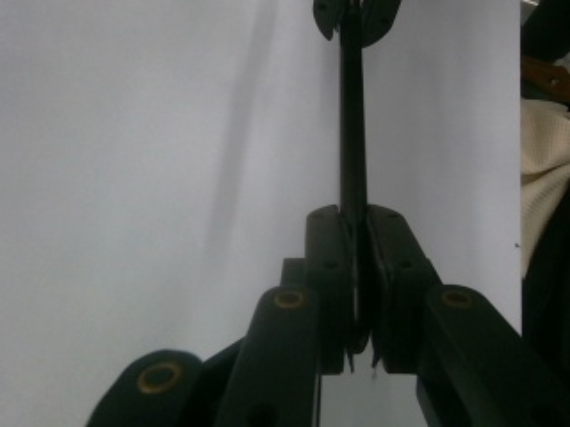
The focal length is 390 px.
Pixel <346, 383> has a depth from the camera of 15 cm.
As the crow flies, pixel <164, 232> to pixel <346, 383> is 9 cm.
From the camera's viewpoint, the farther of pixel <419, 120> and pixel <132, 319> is pixel <419, 120>.
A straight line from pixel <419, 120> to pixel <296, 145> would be 6 cm long.
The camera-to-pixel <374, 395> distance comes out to 15 cm.
